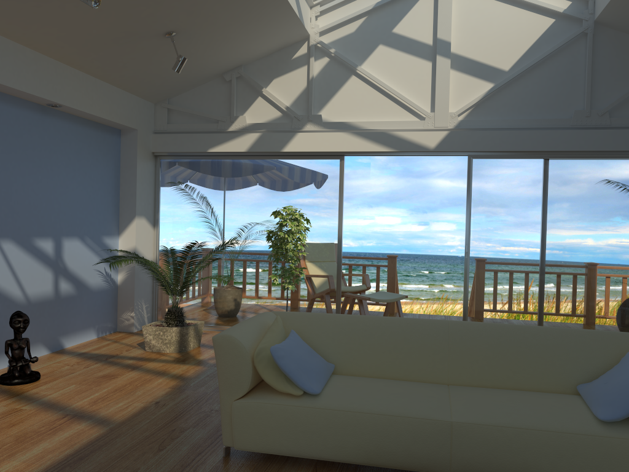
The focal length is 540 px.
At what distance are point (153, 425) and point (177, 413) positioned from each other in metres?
0.23

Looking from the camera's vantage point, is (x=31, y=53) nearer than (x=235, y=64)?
Yes

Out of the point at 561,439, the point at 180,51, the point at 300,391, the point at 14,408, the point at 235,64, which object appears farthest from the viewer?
the point at 235,64

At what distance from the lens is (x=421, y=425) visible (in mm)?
2556

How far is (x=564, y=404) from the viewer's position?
8.92 ft

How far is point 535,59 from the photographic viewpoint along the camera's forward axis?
5.34 meters

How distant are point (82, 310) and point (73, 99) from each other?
6.63 feet

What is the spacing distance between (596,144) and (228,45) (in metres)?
3.70

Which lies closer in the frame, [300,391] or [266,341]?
[300,391]

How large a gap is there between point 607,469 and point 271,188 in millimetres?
4321

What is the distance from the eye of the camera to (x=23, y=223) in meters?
4.55

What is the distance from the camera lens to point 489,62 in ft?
18.0

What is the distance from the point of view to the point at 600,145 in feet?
17.0

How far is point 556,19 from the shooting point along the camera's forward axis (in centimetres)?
535

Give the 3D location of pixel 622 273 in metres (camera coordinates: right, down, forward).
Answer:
(2.96, 0.36, 5.23)

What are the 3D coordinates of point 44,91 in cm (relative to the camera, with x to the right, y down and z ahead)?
(-221, -119, 447)

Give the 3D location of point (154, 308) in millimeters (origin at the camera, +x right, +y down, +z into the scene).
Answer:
(-1854, 843, 6312)

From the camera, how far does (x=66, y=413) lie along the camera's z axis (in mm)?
3418

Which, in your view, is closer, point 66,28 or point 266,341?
point 266,341

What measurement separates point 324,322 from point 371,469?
3.12ft

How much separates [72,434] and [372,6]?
4783mm

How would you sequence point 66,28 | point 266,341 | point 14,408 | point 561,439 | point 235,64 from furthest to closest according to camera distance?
point 235,64 → point 66,28 → point 14,408 → point 266,341 → point 561,439

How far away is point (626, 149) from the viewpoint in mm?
5142
